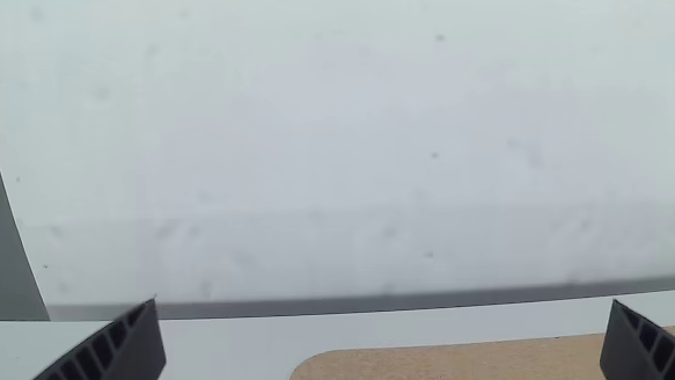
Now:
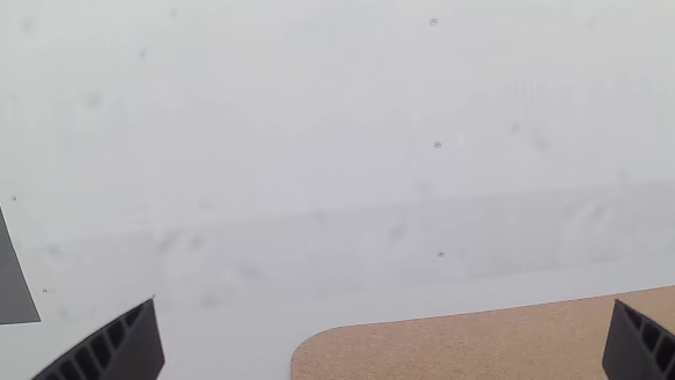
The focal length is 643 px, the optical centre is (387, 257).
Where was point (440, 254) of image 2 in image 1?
[428, 254]
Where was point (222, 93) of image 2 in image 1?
[228, 93]
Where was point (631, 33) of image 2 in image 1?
[634, 60]
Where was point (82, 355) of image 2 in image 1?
on the gripper
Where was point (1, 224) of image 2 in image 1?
[4, 202]
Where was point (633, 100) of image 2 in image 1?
[628, 124]
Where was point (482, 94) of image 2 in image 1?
[481, 110]
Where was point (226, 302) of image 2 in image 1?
[219, 287]
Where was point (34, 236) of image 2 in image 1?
[35, 216]
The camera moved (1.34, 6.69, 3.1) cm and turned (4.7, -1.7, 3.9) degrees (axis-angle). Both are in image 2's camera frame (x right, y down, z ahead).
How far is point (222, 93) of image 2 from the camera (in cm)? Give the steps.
In image 1: (228, 93)
Lens distortion: too large to triangulate
Depth by eye: about 67.5 cm
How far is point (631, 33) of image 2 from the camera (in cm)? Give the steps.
In image 1: (634, 60)
Lens distortion: too large to triangulate
Depth by eye: about 67.9 cm
